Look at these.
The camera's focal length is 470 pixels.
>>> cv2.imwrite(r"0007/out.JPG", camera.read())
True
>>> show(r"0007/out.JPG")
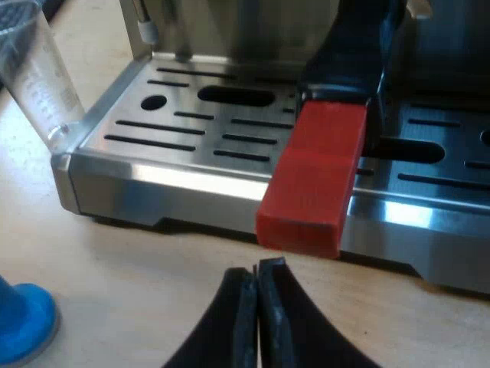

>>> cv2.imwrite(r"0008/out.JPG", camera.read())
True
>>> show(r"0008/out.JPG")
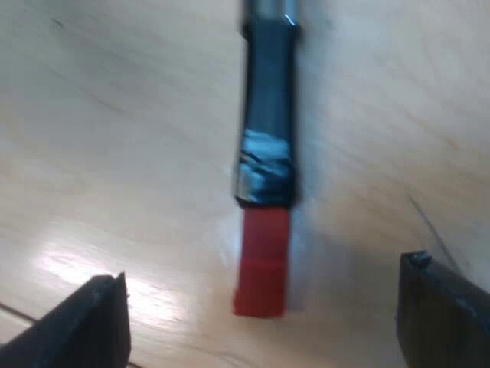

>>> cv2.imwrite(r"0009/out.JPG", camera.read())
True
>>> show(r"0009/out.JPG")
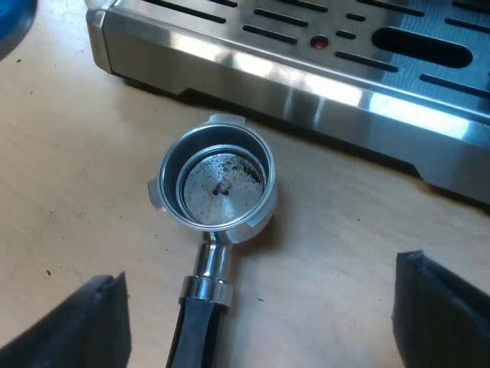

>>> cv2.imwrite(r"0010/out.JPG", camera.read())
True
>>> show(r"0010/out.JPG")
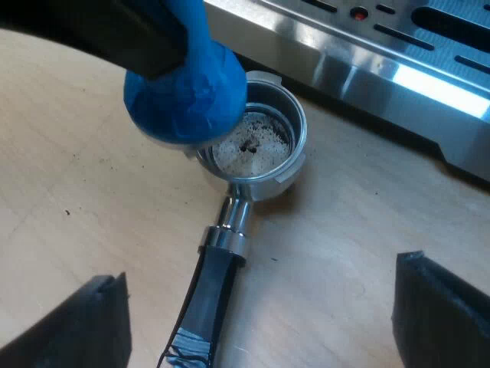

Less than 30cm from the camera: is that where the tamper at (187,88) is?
Yes.
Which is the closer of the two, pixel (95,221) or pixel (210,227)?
Pixel (210,227).
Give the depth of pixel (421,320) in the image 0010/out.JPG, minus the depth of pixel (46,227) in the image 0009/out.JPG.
-20.4cm.
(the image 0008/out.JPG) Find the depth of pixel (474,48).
20.8cm.
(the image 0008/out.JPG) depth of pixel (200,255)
21.5cm.
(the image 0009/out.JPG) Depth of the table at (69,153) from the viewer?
32.7cm.
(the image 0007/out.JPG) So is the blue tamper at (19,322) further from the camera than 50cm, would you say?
No.
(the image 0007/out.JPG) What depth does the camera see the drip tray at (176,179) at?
28.1cm.
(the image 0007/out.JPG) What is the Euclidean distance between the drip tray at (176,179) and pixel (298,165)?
16.3cm.
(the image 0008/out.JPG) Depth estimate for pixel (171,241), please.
21.6cm.
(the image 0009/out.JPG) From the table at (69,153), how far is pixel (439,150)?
23.9cm.
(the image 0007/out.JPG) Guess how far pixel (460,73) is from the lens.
30.3cm.
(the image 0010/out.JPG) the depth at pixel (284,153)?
24.9cm.
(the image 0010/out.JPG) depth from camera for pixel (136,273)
26.9cm.
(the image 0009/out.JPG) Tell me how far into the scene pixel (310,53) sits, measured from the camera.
27.3cm.
